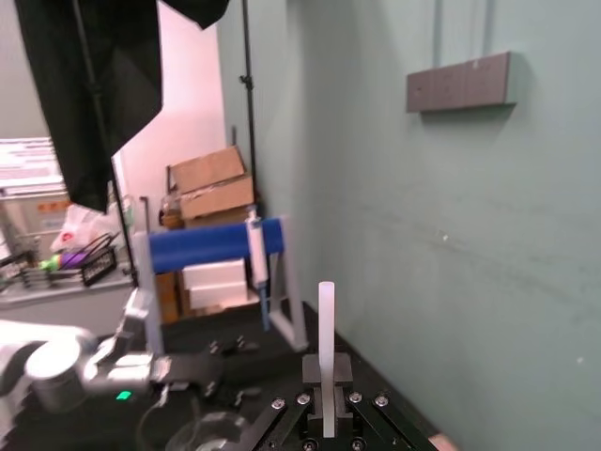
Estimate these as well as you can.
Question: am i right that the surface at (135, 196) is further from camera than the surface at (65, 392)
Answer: yes

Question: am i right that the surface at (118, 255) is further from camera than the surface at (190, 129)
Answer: no

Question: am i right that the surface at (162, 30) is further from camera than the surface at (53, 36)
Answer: yes

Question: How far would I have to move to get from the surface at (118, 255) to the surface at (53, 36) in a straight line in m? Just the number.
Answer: 0.78

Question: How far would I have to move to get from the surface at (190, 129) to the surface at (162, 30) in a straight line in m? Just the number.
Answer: 0.65

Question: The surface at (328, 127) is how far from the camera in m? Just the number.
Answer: 1.31

